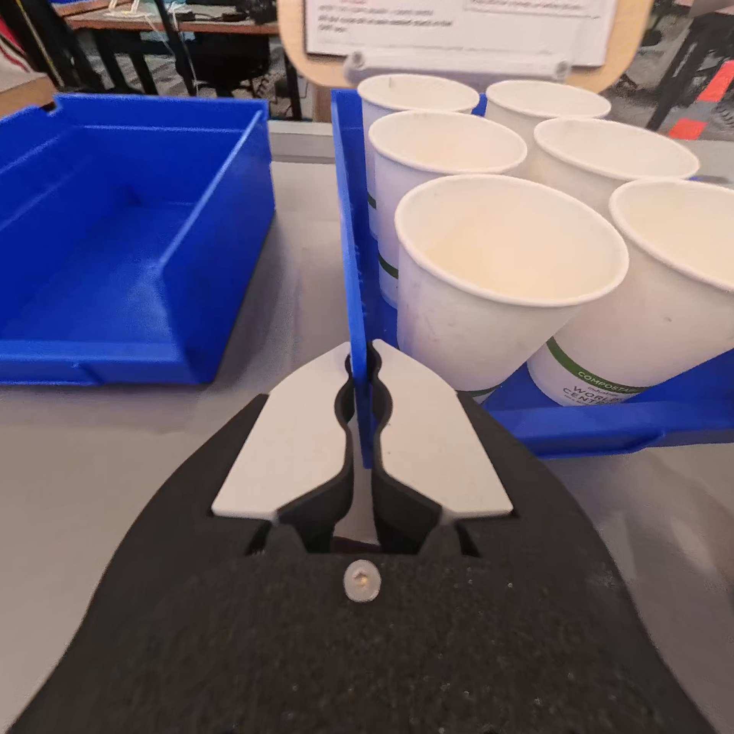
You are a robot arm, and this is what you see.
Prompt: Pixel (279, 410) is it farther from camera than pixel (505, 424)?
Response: no

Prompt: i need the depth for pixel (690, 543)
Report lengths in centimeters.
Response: approximately 17.2 cm

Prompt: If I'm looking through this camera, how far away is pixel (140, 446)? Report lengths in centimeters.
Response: approximately 19.9 cm

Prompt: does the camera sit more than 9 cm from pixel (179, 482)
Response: no

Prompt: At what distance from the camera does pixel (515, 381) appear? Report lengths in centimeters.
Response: approximately 20.8 cm

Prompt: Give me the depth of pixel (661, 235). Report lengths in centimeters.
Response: approximately 15.2 cm

